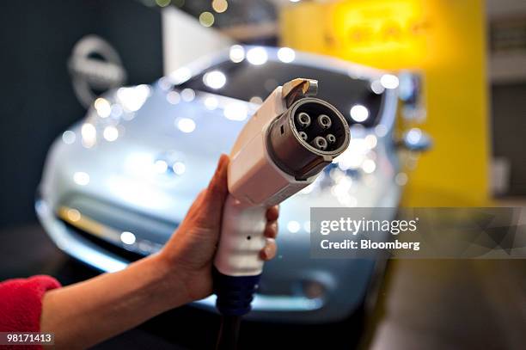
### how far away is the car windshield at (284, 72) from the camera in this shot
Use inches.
104.1 inches

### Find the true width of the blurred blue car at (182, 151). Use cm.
199.9 centimeters

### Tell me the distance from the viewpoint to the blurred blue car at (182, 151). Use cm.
298.8 centimeters

